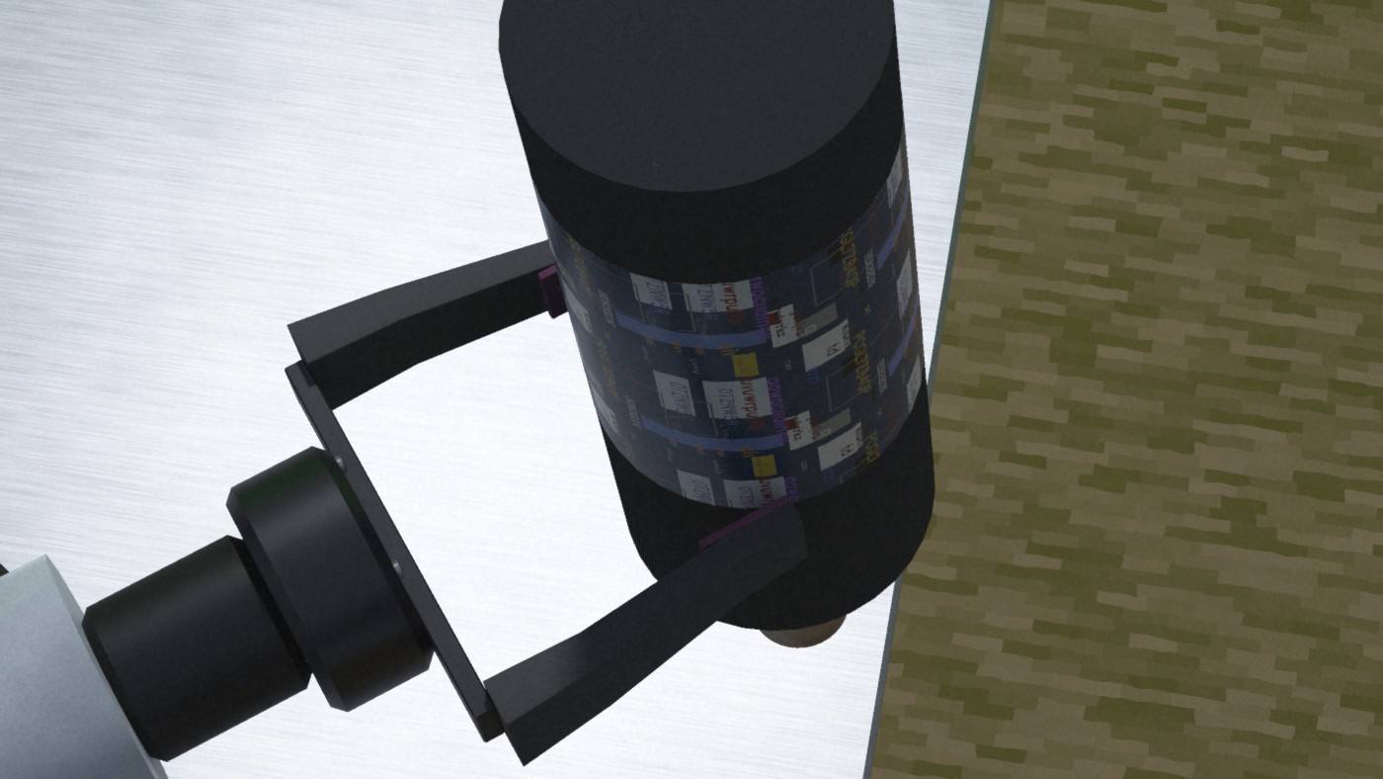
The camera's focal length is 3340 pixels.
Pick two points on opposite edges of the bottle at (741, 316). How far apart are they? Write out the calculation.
True span ≈ 8.6 cm
Opposite edges: (573, 331), (919, 301)
Apparent span = √((919 - 573)² + (331 - 301)²) = 347 px
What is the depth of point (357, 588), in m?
0.824
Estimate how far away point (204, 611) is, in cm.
83.0
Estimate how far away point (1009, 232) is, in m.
2.292
